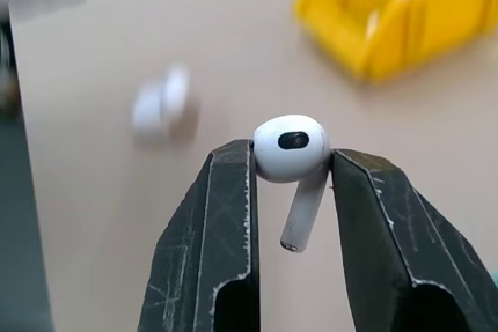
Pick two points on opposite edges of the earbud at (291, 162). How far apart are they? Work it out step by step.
True size ≈ 3.3 cm
Opposite edges: (291, 115), (291, 250)
Size in pixels = 250 - 115 = 135 px
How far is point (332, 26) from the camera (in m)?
0.376
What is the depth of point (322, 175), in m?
0.102
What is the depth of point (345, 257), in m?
0.086
